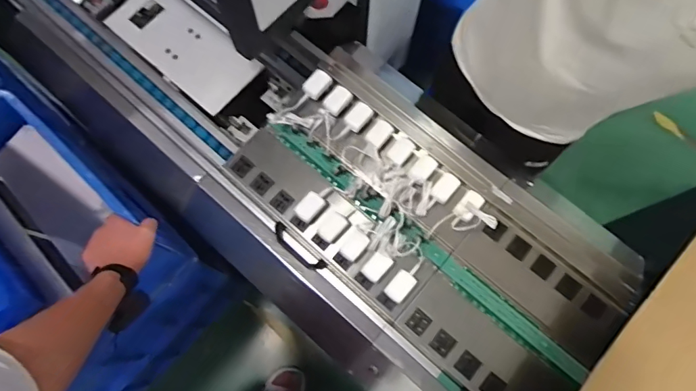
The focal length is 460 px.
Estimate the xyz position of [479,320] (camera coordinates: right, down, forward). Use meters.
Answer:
(0.262, 0.249, 0.902)

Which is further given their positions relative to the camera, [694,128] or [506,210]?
[694,128]

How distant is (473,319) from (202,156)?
673 millimetres

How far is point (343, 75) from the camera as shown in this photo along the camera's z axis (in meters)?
1.043

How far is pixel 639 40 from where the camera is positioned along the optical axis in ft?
1.858

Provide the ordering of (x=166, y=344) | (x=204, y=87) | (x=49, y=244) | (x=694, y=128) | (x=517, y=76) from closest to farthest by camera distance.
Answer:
1. (x=49, y=244)
2. (x=517, y=76)
3. (x=204, y=87)
4. (x=166, y=344)
5. (x=694, y=128)

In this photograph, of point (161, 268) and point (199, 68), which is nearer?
point (161, 268)

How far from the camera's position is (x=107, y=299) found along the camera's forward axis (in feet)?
2.096

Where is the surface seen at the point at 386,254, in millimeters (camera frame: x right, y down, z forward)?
(77, 118, 902)

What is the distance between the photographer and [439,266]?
36.45 inches

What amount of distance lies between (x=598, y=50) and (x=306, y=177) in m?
0.572

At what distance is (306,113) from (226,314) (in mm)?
797

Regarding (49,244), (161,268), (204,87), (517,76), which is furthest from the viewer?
(204,87)

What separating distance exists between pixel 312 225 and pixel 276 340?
779 millimetres

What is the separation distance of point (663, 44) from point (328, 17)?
691mm

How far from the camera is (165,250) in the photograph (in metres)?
0.942

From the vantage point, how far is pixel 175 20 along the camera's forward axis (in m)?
1.120

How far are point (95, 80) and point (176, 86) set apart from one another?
0.578ft

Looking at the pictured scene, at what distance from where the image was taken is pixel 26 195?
93.6 cm

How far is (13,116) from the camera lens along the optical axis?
851 millimetres

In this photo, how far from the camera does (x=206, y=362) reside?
147.4 centimetres

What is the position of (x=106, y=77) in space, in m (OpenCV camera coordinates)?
(-0.559, -0.272, 1.054)
